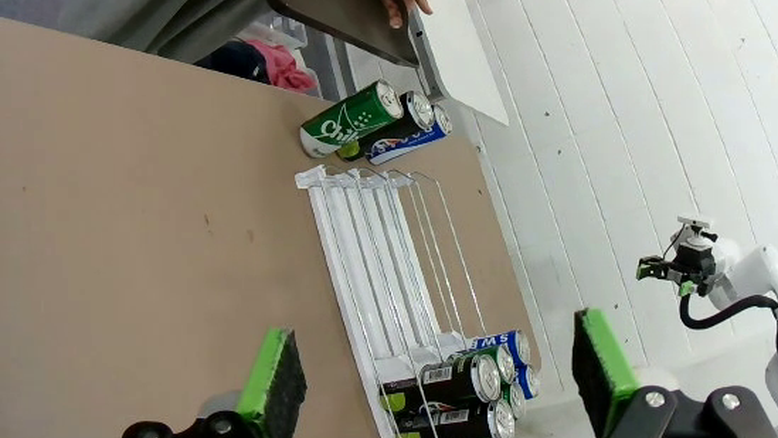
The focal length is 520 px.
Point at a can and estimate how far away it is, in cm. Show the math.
Pixel: (370, 108)
Endpoints: (340, 102), (358, 137)
Apparent span = √((358 − 340)² + (137 − 102)²) = 39 px
True span ≈ 4.7 cm
Distance from the camera = focal length × true span / apparent span = 520 × 4.7 / 39 = 62.7 cm
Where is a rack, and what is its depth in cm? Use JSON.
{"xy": [386, 224], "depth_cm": 73.2}
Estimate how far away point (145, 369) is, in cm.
33.1
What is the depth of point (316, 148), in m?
0.623
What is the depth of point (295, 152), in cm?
60.7
